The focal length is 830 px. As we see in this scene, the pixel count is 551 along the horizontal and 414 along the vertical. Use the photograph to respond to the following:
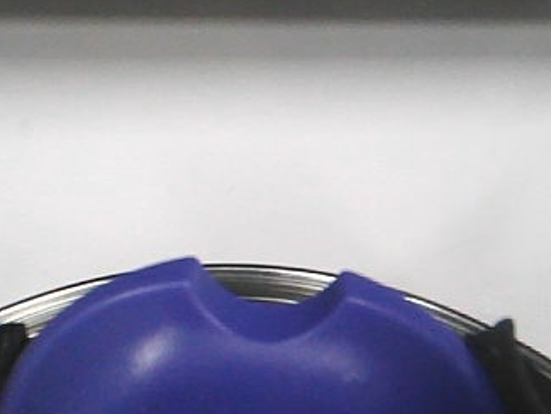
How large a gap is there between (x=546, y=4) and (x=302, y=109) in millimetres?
143

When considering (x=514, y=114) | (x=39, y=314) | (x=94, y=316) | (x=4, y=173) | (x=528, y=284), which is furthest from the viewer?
(x=528, y=284)

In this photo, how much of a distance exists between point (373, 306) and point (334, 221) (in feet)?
1.144

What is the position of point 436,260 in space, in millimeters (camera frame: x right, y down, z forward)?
(92, 30, 485)

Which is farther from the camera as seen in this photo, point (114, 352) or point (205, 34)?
point (205, 34)

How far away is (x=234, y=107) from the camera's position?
16.44 inches

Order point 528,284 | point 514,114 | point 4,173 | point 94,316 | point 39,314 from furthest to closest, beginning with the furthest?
1. point 528,284
2. point 514,114
3. point 4,173
4. point 39,314
5. point 94,316

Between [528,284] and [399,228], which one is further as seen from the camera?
[528,284]

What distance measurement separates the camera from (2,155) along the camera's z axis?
15.53 inches

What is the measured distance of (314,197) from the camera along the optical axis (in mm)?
449

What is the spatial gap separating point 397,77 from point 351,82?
2.5 centimetres

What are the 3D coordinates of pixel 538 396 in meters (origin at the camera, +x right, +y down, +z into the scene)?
(0.029, 0.021, 0.095)

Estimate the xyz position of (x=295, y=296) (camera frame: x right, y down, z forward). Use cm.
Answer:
(0.4, 1.8, 17.5)

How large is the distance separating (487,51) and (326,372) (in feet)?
1.205

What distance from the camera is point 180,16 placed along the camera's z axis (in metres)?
0.392

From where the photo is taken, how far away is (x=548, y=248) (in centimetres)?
50.2

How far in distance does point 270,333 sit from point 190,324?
1.1cm

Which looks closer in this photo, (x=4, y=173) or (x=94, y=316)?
(x=94, y=316)

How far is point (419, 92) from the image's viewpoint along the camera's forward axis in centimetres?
44.2

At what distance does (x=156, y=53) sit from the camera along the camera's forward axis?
1.299 feet

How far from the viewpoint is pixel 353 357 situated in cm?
10.9

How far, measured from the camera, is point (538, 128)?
0.470 m
